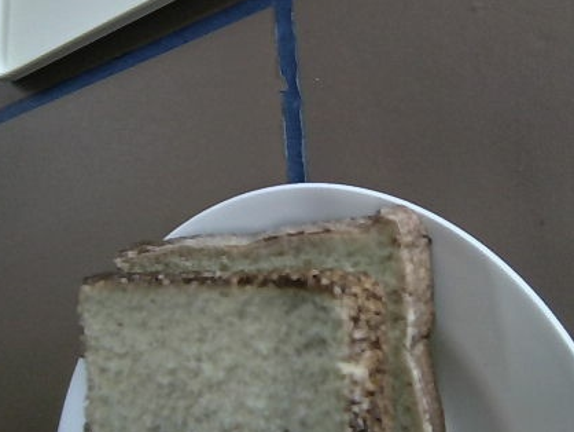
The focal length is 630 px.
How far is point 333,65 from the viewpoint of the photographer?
26.0 cm

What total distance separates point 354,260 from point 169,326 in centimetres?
5.9

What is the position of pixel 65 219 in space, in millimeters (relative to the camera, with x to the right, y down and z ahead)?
(-114, 2, 327)

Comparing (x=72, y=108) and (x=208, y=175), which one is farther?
(x=72, y=108)

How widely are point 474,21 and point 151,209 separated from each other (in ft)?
0.534

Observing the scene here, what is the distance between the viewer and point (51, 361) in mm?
311

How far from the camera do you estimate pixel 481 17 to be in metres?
0.231

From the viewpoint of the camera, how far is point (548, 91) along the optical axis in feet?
0.701

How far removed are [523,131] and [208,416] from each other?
13.8cm

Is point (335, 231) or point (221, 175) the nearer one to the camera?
point (335, 231)

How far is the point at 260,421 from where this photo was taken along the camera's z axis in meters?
0.171

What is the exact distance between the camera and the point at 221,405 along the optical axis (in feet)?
0.586

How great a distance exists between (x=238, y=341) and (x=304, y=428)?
0.030 m

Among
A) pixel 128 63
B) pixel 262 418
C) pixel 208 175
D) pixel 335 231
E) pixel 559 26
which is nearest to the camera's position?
pixel 262 418

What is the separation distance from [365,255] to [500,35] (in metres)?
0.102

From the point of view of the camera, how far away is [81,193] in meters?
0.324

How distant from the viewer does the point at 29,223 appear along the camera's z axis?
1.119 ft

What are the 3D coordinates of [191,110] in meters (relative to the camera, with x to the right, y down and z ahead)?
(-0.045, -0.049, 0.297)

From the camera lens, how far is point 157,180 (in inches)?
11.76

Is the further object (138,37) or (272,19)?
(138,37)

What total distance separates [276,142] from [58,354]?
0.150 meters

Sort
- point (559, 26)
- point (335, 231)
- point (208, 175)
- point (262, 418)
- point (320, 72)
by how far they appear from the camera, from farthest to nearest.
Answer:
point (208, 175) > point (320, 72) > point (559, 26) > point (335, 231) > point (262, 418)

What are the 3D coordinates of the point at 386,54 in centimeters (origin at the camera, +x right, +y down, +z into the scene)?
(3.9, -6.4, 24.8)
